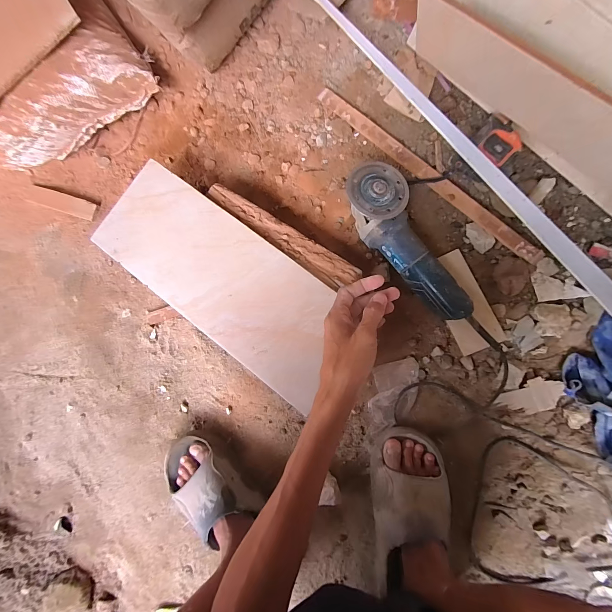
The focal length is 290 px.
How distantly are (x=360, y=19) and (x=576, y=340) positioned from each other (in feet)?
2.273

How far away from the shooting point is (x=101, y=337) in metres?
0.627

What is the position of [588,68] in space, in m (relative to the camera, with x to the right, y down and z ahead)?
(0.389, -0.327, 0.402)

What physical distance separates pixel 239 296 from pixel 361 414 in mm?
309

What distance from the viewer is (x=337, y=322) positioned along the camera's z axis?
1.170 feet

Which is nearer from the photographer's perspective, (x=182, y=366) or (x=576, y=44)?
(x=576, y=44)

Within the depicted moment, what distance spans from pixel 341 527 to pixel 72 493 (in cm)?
54.9

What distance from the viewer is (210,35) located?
0.501 m

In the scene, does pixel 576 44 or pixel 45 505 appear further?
pixel 45 505

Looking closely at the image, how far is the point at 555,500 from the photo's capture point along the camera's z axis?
1.660 feet

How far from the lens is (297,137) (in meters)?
0.581

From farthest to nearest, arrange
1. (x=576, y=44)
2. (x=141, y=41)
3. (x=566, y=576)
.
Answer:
(x=141, y=41) → (x=566, y=576) → (x=576, y=44)

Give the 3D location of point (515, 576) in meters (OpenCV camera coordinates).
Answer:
(0.370, 0.478, 0.515)

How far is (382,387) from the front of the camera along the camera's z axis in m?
0.530

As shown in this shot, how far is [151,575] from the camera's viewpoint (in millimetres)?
567

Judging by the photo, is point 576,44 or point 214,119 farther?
point 214,119

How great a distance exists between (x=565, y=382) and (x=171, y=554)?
2.554ft

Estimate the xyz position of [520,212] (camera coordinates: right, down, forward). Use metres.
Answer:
(0.350, -0.153, 0.475)

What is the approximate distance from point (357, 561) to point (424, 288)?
0.500m

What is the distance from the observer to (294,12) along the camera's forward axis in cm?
56.0

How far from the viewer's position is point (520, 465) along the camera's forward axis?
20.18 inches

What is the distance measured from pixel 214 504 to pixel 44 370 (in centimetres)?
49.4

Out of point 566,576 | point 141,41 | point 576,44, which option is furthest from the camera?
point 141,41
